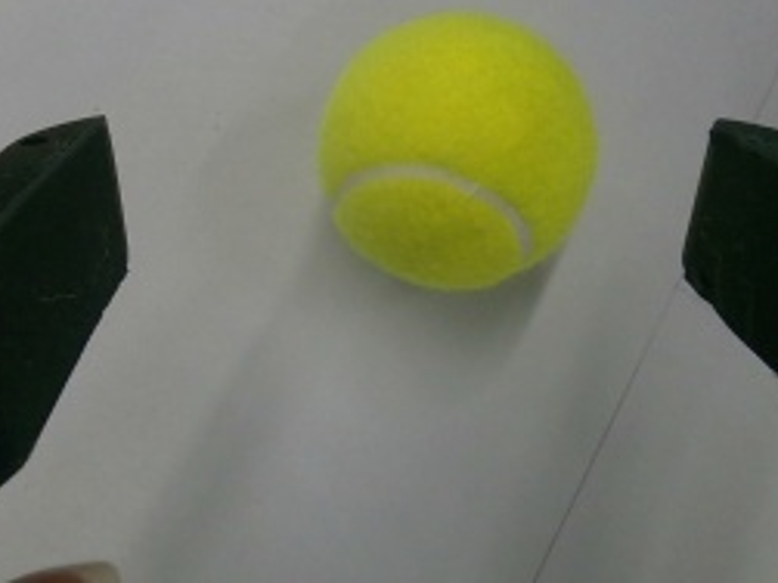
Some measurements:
**Question:** Let's figure out how wide the tennis ball is.
Options: 2.8cm | 6.1cm | 9.0cm | 4.2cm
**Answer:** 6.1cm

